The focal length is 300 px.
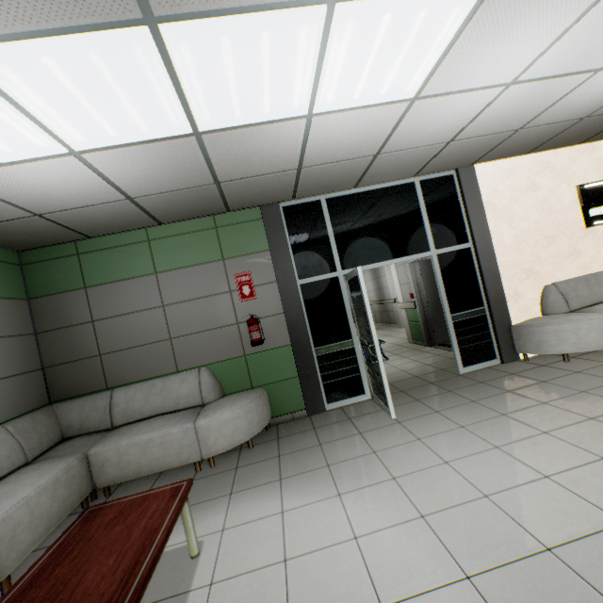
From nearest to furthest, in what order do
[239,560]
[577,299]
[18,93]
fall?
[18,93]
[239,560]
[577,299]

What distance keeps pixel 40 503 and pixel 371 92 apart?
15.2 ft

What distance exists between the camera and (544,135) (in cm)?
439

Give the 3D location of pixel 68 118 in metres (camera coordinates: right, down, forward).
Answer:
(-1.63, -1.28, 2.10)

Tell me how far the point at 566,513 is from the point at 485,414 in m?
1.56

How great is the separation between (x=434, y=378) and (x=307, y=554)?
3667 mm

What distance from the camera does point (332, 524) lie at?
2270mm

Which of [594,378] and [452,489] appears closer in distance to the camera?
[452,489]

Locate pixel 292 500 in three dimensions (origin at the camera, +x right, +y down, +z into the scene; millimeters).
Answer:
(-79, 1754, 2654)

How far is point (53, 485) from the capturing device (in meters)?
2.88

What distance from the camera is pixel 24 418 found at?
11.9 feet

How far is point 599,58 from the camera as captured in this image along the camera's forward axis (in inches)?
111

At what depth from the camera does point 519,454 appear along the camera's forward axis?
2.58 metres

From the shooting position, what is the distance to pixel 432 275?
7.35 meters

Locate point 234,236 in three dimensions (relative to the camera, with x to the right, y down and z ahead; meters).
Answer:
(-1.03, -1.00, 4.61)

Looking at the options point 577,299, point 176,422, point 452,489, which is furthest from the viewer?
point 577,299

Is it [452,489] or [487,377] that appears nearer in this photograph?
[452,489]

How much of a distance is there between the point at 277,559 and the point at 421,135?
4293mm

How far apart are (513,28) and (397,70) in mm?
837

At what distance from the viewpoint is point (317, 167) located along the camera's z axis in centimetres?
375

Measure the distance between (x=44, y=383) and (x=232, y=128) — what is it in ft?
14.1

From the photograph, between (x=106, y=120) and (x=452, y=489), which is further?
(x=452, y=489)

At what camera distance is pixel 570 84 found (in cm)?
316
